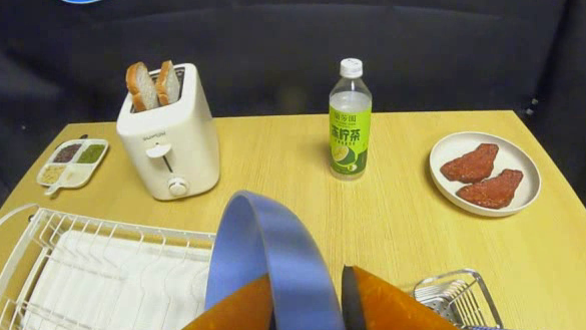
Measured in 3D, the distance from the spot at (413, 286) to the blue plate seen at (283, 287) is 310 mm.
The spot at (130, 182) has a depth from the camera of 531 mm.
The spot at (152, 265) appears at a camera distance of 397 mm.
